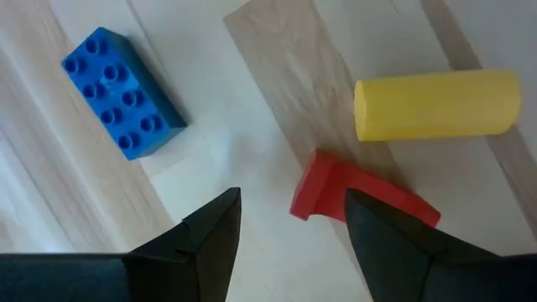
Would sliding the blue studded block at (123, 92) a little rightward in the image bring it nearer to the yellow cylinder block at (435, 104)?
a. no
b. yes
b. yes

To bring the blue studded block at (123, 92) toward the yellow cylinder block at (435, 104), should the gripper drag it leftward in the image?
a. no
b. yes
a. no

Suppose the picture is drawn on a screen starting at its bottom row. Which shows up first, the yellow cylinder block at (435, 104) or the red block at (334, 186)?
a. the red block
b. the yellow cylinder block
a. the red block

